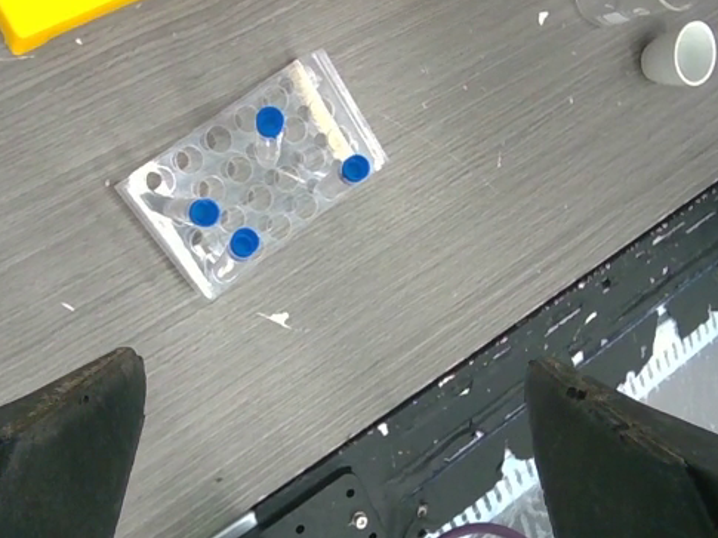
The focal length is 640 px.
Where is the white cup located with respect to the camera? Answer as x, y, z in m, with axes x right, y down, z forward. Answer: [0.247, -0.165, 0.462]
